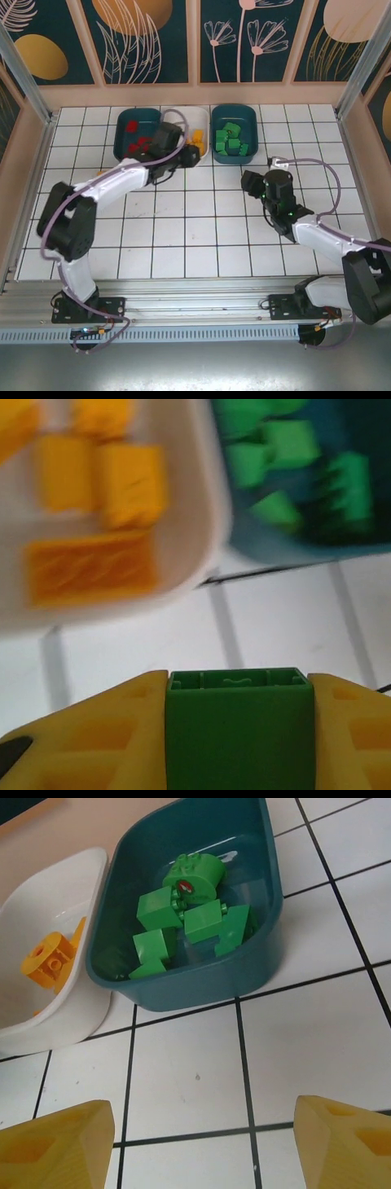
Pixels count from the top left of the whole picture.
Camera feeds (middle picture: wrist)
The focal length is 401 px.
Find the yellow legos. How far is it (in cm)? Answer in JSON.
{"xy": [110, 477], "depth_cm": 21.1}
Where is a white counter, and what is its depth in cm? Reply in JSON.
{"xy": [312, 617], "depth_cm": 27.9}
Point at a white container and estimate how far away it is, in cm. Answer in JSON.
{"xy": [203, 426], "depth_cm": 20.7}
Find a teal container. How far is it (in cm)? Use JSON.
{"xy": [388, 400], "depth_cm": 30.3}
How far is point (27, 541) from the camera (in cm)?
21.3
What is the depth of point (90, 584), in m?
0.20
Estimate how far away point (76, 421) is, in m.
0.23
